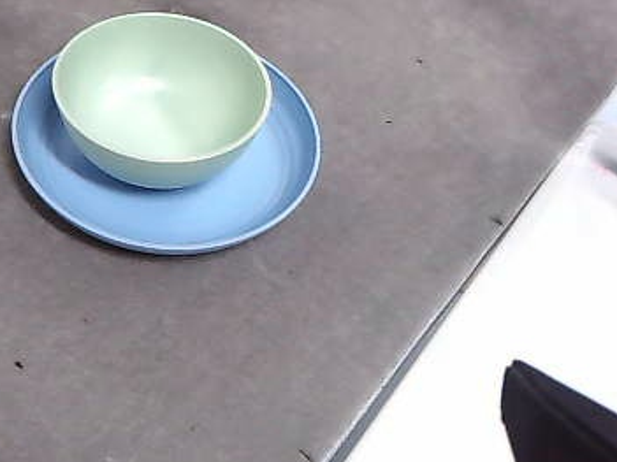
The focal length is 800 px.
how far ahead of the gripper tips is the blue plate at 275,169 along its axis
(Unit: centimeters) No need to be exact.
40
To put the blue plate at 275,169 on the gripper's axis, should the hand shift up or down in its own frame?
down
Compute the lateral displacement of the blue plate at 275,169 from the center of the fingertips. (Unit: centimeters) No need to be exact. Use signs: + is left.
-4
